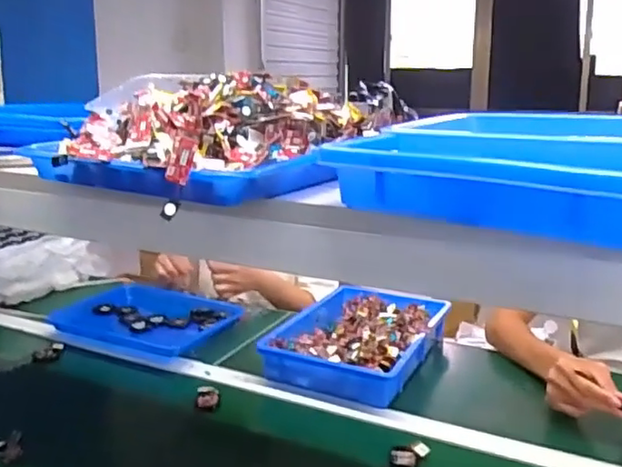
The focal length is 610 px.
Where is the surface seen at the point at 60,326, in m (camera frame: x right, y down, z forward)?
(-0.468, 0.172, 1.148)

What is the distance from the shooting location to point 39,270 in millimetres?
1317

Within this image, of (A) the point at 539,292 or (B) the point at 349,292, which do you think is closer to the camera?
(A) the point at 539,292

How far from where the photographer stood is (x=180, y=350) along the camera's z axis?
107.2 cm

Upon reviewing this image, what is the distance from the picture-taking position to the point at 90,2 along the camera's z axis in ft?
7.30

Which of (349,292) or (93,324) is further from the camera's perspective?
(349,292)

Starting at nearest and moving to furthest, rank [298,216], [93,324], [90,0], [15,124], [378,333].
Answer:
1. [298,216]
2. [15,124]
3. [378,333]
4. [93,324]
5. [90,0]

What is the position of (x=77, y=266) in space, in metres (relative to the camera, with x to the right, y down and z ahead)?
(-0.536, 0.074, 1.400)

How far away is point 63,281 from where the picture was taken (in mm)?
1371

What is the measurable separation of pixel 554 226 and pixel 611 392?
0.62 metres

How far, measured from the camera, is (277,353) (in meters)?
1.00

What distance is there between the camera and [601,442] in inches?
35.76

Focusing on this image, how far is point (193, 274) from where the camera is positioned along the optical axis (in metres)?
1.46

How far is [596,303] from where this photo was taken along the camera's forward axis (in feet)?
1.51

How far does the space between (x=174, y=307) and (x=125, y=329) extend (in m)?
0.11

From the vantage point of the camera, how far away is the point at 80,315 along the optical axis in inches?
47.33

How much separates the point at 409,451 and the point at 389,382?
12.4 centimetres

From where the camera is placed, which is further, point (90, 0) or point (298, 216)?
point (90, 0)

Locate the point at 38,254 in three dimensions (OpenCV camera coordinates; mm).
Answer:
(-592, 44, 1324)

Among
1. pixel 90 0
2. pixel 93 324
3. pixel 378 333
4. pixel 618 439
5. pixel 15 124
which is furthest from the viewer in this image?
pixel 90 0

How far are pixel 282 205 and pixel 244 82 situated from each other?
13.9cm

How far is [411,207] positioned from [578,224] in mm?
101

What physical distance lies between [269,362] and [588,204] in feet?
2.45
